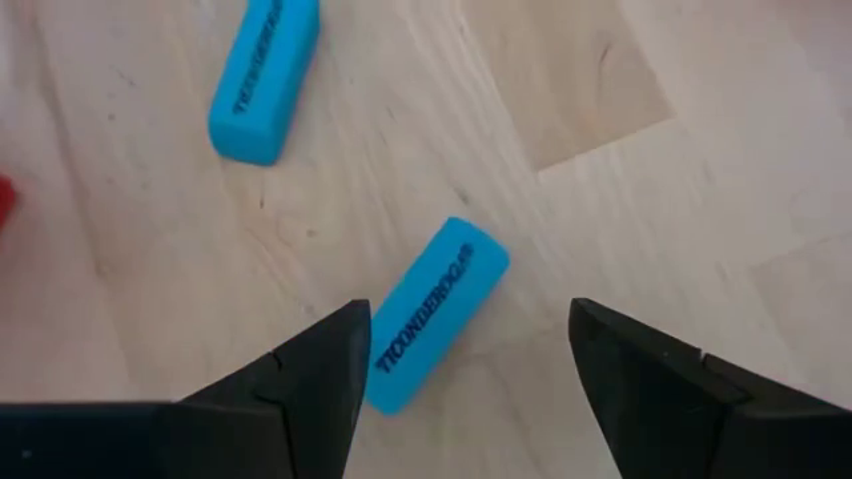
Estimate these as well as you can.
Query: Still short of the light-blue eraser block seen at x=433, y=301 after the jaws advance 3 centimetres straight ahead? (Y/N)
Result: N
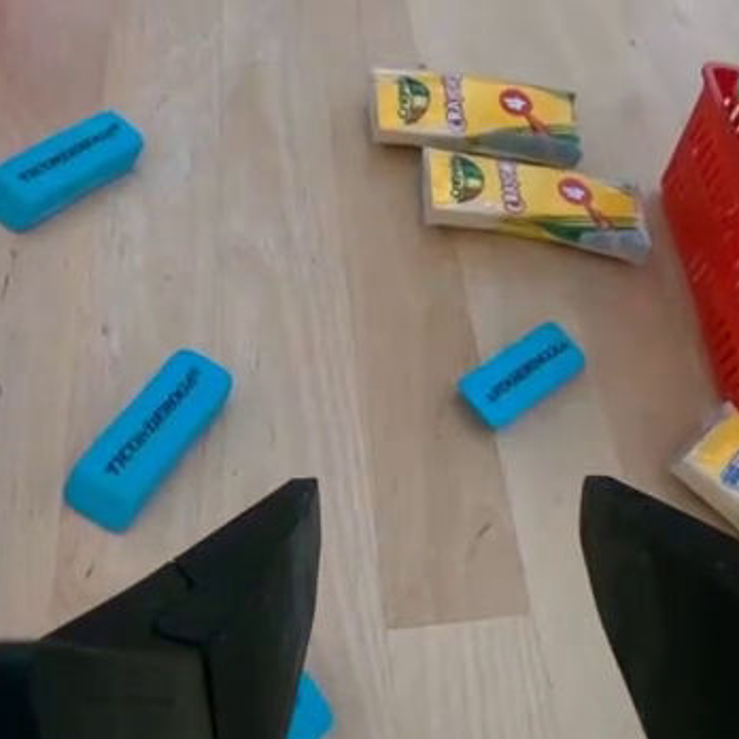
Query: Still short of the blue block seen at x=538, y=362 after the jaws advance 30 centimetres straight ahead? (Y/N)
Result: N
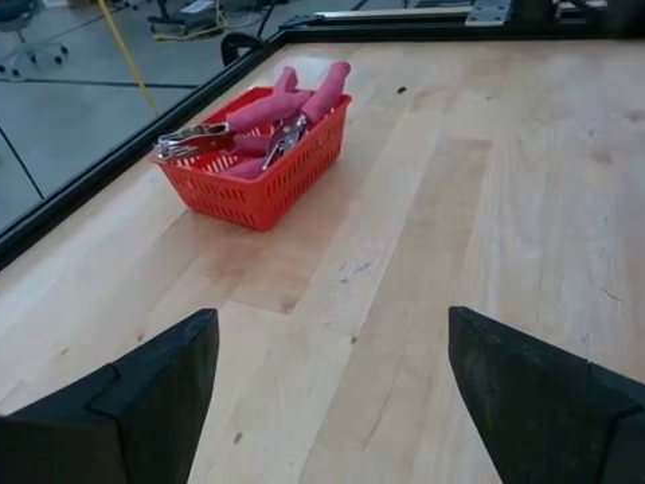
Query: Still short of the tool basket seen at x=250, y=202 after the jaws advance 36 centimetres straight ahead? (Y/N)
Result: N
